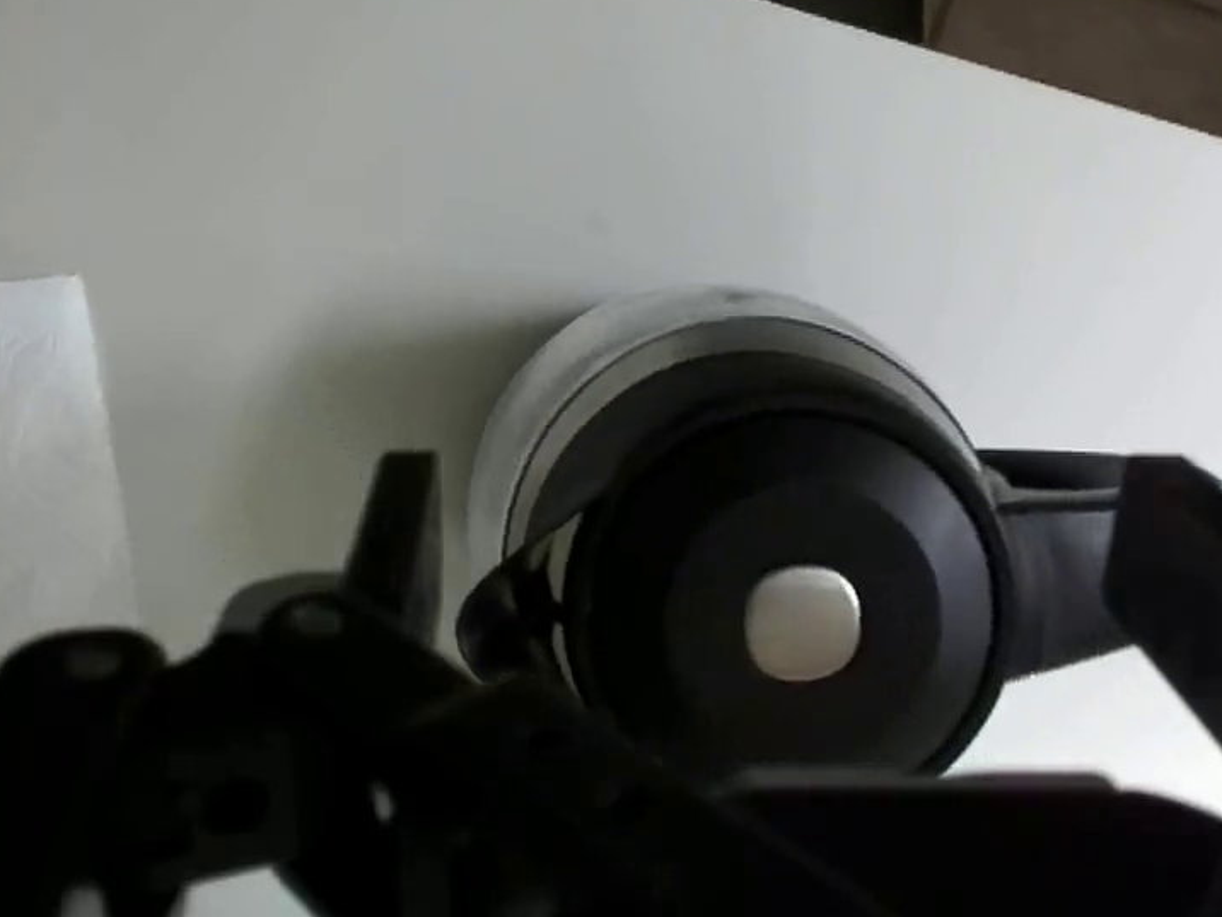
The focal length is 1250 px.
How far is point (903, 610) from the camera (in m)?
0.280
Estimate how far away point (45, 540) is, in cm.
49.2
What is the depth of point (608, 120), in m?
0.495
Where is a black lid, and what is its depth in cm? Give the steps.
Position in the image: (787, 487)
Endpoints: (565, 586), (995, 590)
Size in pixels = √((995 − 565)² + (590 − 586)²) = 430 px
Physical size ≈ 9.8 cm
Depth = focal length × physical size / size in pixels = 1250 × 9.8 / 430 = 28.5 cm
